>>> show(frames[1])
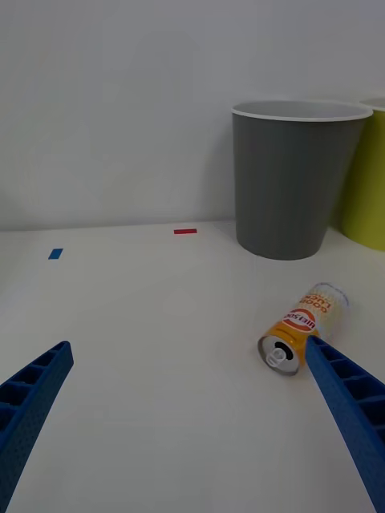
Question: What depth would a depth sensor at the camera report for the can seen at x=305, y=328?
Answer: approx. 34.0 cm

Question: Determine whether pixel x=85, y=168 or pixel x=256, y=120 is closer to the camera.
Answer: pixel x=256, y=120

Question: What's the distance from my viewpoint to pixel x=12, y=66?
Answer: approx. 49.9 cm

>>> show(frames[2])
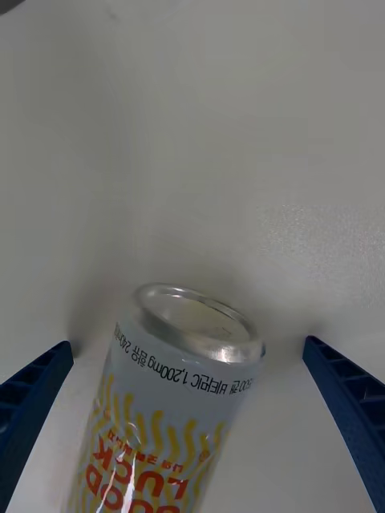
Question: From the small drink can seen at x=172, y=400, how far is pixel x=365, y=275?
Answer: approx. 9.1 cm

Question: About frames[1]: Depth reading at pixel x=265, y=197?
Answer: approx. 48.5 cm

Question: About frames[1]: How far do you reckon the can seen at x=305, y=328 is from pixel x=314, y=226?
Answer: approx. 21.7 cm

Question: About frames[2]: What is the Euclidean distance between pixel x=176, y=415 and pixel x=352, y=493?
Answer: approx. 10.8 cm

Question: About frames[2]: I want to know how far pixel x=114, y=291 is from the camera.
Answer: approx. 13.1 cm

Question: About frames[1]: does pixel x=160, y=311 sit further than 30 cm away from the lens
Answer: yes

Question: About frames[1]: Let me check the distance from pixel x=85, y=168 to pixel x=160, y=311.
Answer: approx. 33.0 cm

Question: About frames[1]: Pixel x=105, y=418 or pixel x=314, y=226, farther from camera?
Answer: pixel x=314, y=226

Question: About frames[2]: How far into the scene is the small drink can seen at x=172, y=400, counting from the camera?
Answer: approx. 8.9 cm

